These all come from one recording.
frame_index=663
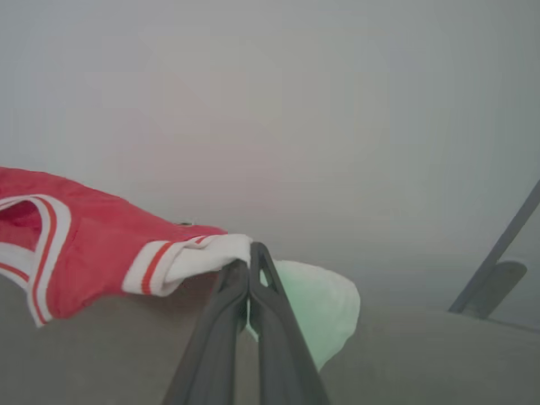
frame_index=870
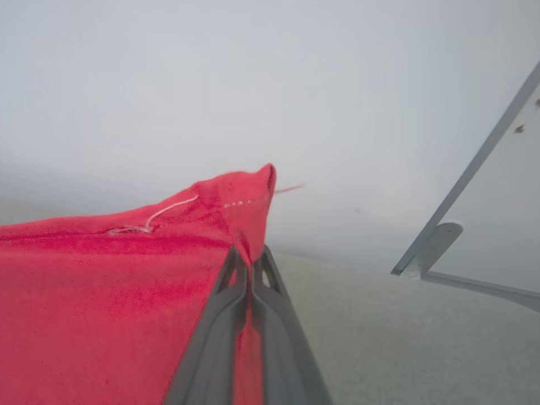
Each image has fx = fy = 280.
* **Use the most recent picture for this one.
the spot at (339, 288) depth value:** 29.7 cm
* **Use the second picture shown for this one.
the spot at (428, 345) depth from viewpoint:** 26.6 cm
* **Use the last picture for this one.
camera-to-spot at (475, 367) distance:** 25.7 cm
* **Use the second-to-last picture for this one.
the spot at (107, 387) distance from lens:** 20.1 cm
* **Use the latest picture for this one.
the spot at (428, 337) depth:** 27.1 cm
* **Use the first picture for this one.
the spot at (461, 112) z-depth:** 28.5 cm
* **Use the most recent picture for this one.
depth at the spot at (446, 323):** 28.1 cm
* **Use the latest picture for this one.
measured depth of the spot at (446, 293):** 30.1 cm
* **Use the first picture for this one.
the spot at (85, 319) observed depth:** 24.4 cm
